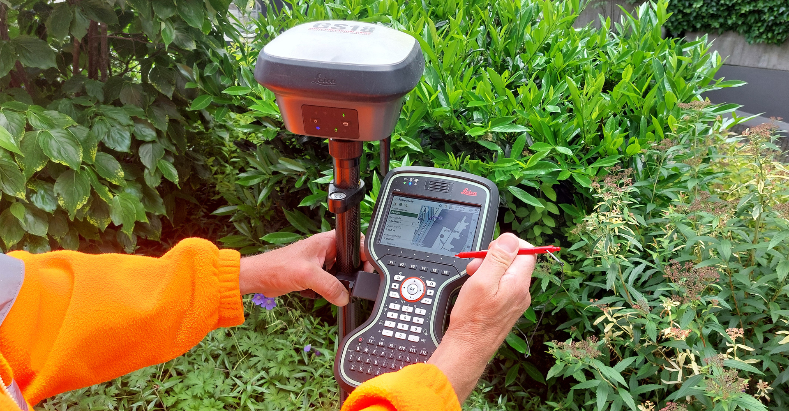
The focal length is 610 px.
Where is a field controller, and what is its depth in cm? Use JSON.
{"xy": [416, 266], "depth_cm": 65.5}
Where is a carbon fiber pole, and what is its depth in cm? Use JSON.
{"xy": [345, 226], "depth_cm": 64.6}
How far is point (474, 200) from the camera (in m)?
0.675
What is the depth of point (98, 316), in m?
0.613
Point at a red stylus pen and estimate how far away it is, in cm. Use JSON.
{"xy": [519, 252], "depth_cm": 60.7}
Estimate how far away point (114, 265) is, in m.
0.638
